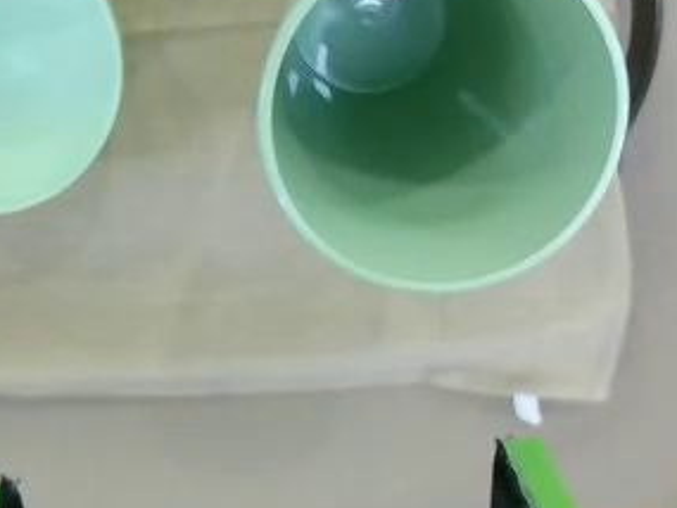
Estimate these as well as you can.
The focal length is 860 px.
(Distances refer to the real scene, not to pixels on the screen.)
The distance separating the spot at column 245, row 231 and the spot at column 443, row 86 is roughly 4 inches.
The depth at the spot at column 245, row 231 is 15 inches.
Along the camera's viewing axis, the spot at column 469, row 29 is 12 inches out.
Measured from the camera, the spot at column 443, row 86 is 12 inches away.
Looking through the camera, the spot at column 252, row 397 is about 16 inches away.
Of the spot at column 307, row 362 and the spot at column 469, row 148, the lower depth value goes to the spot at column 469, row 148.
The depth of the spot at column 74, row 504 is 17 inches.
